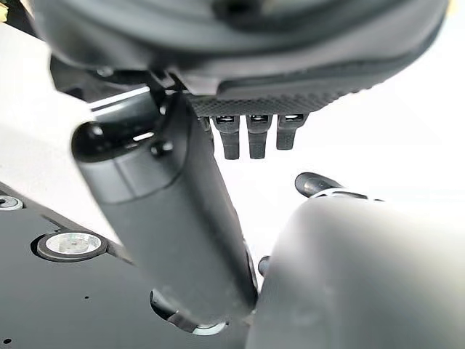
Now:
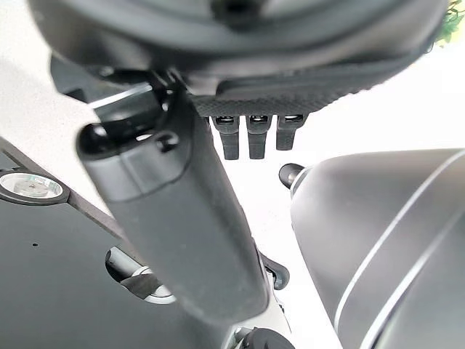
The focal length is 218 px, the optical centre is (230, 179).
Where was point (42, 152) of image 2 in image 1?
[78, 211]
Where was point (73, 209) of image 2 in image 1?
[112, 257]
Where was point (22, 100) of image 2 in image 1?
[55, 169]
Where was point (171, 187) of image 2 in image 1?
moved
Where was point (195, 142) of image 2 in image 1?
on the gripper
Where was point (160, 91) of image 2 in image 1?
on the gripper
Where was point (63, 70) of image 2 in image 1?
on the gripper
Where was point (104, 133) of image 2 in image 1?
on the gripper
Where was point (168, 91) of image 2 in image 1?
on the gripper
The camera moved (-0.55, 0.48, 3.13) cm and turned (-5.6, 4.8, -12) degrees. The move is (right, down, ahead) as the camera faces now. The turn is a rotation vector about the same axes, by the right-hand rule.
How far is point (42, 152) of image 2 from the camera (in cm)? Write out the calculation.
In image 1: (78, 211)
Lens distortion: small
Corrected for the turn = (78, 211) rotated by (5.6, -4.8, 12) degrees = (48, 155)
Parallax in x = 48 - 42 = 6 px, too small to triangulate
Estimated depth ~ 70.9 cm
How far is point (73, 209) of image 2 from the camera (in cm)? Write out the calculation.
In image 1: (112, 257)
Lens distortion: small
Corrected for the turn = (112, 257) rotated by (5.6, -4.8, 12) degrees = (79, 209)
Parallax in x = 79 - 73 = 6 px, too small to triangulate
Estimated depth ~ 66.4 cm
